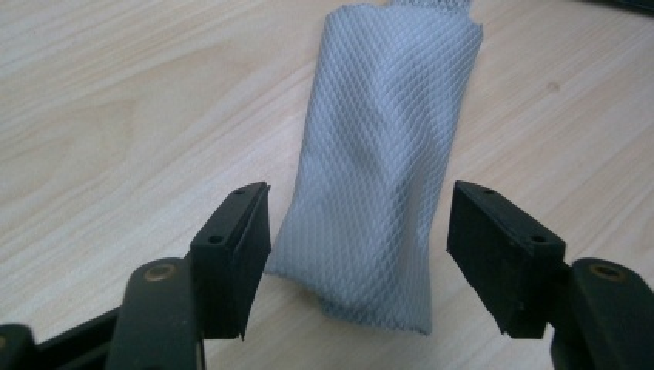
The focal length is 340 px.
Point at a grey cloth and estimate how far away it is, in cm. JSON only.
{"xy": [400, 47], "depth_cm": 13.8}
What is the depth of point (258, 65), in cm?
15.4
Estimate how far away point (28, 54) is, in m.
0.15
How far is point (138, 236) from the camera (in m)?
0.13
